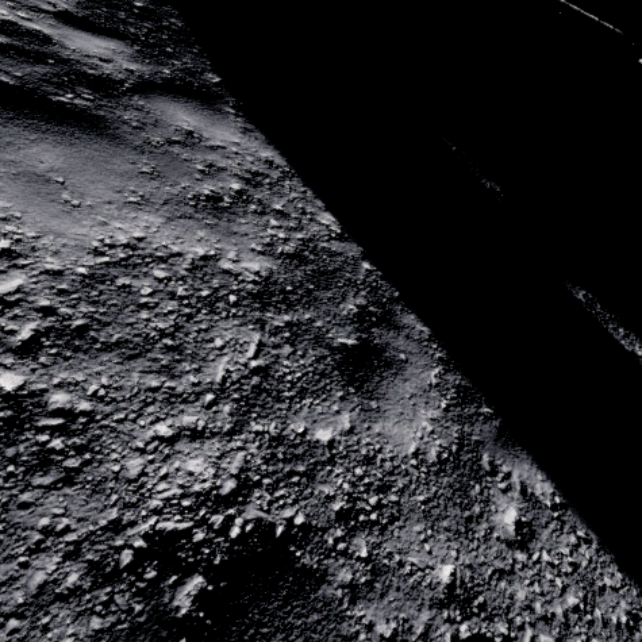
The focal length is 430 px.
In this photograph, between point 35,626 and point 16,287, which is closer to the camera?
point 35,626

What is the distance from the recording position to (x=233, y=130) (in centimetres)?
372

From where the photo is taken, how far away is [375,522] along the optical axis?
1.88 meters

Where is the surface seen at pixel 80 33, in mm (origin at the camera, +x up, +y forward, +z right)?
(2607, 3622, -2179)

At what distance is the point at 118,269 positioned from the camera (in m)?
2.05

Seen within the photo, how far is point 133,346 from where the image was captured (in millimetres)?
1826

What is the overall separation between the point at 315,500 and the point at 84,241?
5.35ft

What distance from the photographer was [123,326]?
73.5 inches

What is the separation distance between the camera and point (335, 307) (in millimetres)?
2705

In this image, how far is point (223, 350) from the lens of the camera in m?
2.06

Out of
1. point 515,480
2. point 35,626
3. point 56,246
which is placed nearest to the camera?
point 35,626

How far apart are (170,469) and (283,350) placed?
845mm

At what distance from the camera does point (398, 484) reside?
2.07m

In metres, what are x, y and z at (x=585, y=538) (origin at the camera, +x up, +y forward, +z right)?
(-1.14, 2.46, 1.39)

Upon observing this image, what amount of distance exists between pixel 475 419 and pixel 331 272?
1264 millimetres

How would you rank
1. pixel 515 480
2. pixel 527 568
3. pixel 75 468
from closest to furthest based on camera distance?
pixel 75 468 → pixel 527 568 → pixel 515 480

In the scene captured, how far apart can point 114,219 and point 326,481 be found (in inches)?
67.9

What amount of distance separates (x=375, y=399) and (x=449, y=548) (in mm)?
729

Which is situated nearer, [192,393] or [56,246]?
[192,393]

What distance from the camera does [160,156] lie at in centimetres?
289

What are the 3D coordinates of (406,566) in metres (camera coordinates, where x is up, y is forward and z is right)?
(-0.98, 1.82, 0.33)

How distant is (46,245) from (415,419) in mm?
2053

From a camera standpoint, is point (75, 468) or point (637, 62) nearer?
point (75, 468)
